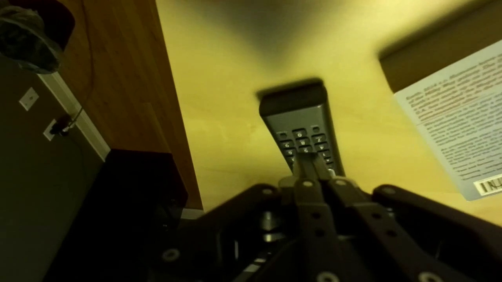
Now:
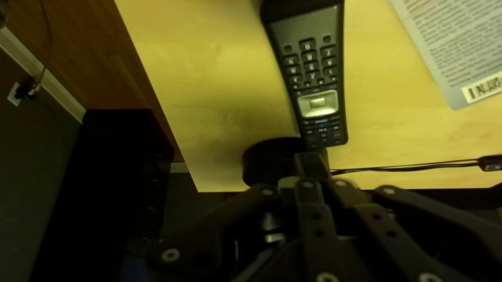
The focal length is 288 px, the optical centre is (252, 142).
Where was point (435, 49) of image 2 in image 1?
[446, 149]
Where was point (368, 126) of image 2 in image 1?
hidden
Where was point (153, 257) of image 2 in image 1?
on the gripper
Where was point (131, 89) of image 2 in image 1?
[156, 133]
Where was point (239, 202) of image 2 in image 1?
on the gripper
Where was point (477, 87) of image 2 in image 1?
[488, 183]
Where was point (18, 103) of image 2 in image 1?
[51, 138]
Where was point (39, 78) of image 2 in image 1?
[74, 117]
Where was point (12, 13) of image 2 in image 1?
[64, 60]
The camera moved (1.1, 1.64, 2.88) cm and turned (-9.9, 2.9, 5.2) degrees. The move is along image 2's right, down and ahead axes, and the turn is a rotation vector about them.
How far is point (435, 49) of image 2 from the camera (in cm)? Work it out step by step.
Match in image 1: (446, 149)
Lens distortion: small
With the camera's turn undone = (446, 149) rotated by (9.9, -2.9, -5.2) degrees = (426, 83)
Shift in y = 83 - 49 = 34 px
Pixels from centre = 83 - 142 = -59 px
Depth = (focal length * move down - pixels from centre * move ahead) / shift = (288 * 1.64 - (-59) * 2.88) / 34 = (472.32 - (-169.92)) / 34 = 642.24 / 34 = 18.9 cm
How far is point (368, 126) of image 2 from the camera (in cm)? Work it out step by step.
Match in image 1: hidden, so can't triangulate
Depth: about 33.3 cm
